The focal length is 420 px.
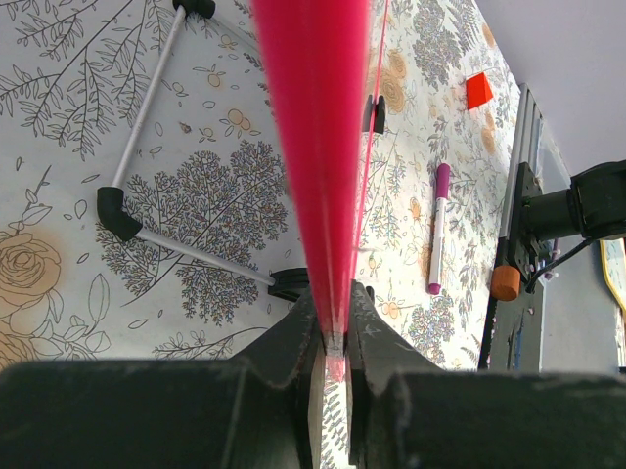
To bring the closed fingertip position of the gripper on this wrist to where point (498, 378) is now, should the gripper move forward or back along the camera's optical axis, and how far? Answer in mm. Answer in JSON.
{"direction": "back", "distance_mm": 116}

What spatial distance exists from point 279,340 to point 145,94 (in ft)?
0.591

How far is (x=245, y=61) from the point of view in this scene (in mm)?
276

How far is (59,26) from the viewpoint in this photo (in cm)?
20.1

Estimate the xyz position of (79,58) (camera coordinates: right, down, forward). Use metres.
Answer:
(-0.109, -0.083, 0.204)

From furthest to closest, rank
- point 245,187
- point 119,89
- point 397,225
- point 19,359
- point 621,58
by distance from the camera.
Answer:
point 621,58, point 397,225, point 245,187, point 119,89, point 19,359

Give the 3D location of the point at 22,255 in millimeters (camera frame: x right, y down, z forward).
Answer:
(-114, 8, 172)

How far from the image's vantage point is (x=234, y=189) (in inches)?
9.79

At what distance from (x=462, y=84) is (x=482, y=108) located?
2.23 inches

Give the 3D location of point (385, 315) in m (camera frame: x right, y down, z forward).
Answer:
(0.056, 0.062, 0.321)

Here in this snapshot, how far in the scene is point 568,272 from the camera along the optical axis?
26.61 inches

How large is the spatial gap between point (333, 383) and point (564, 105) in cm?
82.4

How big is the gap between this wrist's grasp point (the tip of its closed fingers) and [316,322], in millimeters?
45

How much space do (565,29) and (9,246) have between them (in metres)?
0.794

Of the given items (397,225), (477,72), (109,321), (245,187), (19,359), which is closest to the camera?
(19,359)

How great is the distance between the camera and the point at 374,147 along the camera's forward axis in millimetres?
359

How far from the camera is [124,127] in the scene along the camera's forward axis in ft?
0.696

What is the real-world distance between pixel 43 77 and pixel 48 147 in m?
0.032

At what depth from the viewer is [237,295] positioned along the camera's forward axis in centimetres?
23.5

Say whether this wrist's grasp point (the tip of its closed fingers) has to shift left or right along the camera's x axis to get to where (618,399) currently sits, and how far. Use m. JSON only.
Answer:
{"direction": "right", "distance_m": 0.017}

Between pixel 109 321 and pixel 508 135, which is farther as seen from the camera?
pixel 508 135

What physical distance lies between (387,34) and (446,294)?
0.265m

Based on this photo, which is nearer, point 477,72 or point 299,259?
point 299,259

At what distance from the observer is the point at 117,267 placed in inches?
7.69

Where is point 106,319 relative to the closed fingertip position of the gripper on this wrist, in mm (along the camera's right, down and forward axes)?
(-97, 17, 38)

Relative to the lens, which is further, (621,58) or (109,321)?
(621,58)

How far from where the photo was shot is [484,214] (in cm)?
49.1
